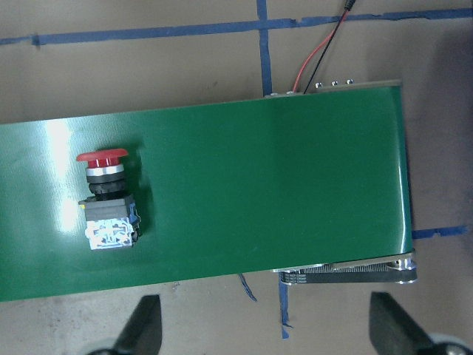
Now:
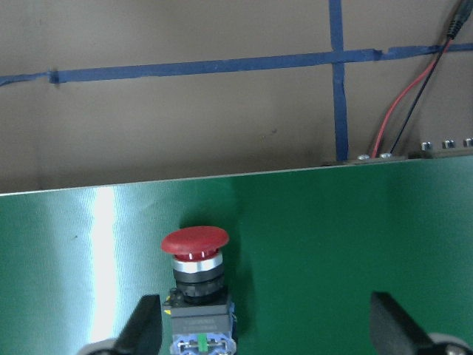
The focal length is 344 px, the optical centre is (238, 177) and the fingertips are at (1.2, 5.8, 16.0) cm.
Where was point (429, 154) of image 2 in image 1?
[318, 91]
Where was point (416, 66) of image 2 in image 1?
[322, 31]
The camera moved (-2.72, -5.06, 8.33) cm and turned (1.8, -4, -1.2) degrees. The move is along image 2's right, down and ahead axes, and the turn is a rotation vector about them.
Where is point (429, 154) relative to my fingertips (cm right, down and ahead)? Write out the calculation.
In image 1: (318, 91)
Lens distortion: small
Corrected for the turn = (318, 91) rotated by (-1.8, 4, 1.2) degrees = (345, 103)
Disparity in x = 345 - 429 = -84 px
Pixels from centre = 345 - 238 = 107 px
Depth = (focal length * move right - pixels from centre * move ahead) / disparity = (344 * (-2.72) - 107 * 8.33) / (-84) = (-935.68 - 891.31) / (-84) = -1826.99 / (-84) = 21.7 cm
Right of the camera = (x - centre x) * depth / focal length = (429 - 238) * 21.7 / 344 = 12.0 cm
Down from the camera = (y - centre y) * depth / focal length = (154 - 177) * 21.7 / 344 = -1.5 cm
From the fingertips = (right, down, depth) - fingertips = (12.0, -1.5, 21.7) - (1.2, 5.8, 16.0) = (10.8, -7.3, 5.7) cm
Between the fingers? no
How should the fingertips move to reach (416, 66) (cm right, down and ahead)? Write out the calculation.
In image 1: (322, 31)
Lens distortion: small
Corrected for the turn = (322, 31) rotated by (-1.8, 4, 1.2) degrees = (350, 43)
Disparity in x = 350 - 416 = -66 px
Pixels from centre = 350 - 238 = 112 px
Depth = (focal length * move right - pixels from centre * move ahead) / disparity = (344 * (-2.72) - 112 * 8.33) / (-66) = (-935.68 - 932.96) / (-66) = -1868.64 / (-66) = 28.3 cm
Right of the camera = (x - centre x) * depth / focal length = (416 - 238) * 28.3 / 344 = 14.6 cm
Down from the camera = (y - centre y) * depth / focal length = (66 - 177) * 28.3 / 344 = -9.1 cm
From the fingertips = (right, down, depth) - fingertips = (14.6, -9.1, 28.3) - (1.2, 5.8, 16.0) = (13.4, -14.9, 12.3) cm
Between the fingers? no
